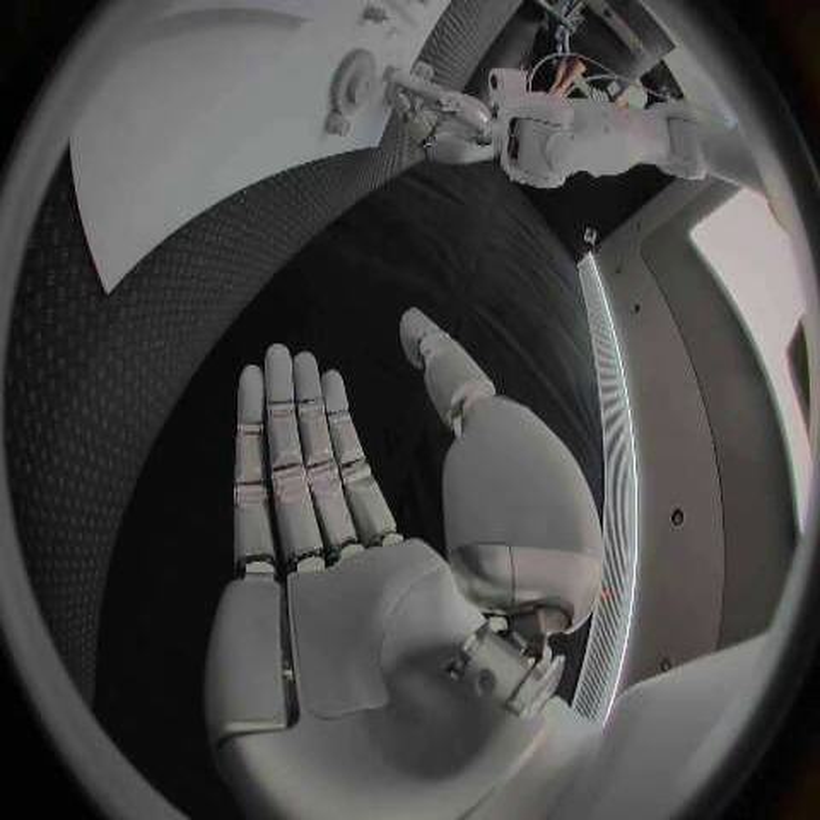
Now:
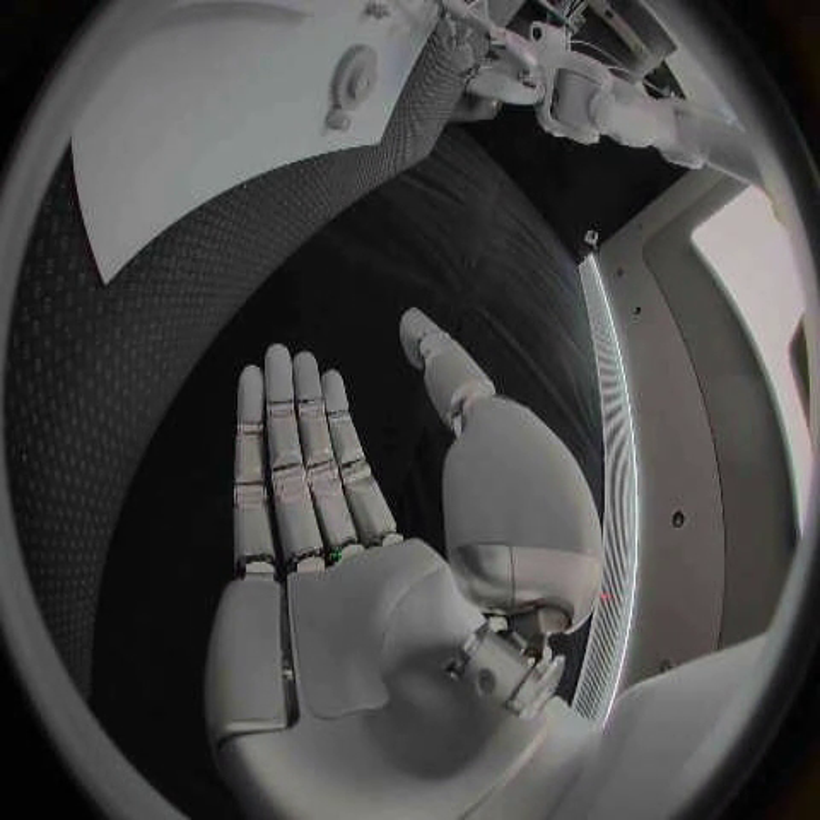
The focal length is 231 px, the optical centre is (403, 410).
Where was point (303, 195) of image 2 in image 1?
[303, 199]
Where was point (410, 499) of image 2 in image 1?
[411, 499]
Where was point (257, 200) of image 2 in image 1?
[258, 206]
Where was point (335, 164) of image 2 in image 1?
[335, 168]
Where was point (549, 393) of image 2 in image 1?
[548, 393]
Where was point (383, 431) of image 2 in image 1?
[383, 431]
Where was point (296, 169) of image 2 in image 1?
[296, 174]
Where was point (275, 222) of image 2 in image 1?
[276, 227]
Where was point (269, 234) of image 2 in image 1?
[269, 239]
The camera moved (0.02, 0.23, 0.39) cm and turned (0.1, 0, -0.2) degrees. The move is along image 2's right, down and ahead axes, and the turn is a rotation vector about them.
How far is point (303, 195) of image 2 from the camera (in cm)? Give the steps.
Match in image 1: (303, 199)
Lens distortion: too large to triangulate
Depth ≈ 21.9 cm
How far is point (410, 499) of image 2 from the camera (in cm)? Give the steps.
Match in image 1: (411, 499)
Lens distortion: too large to triangulate
Depth ≈ 57.2 cm
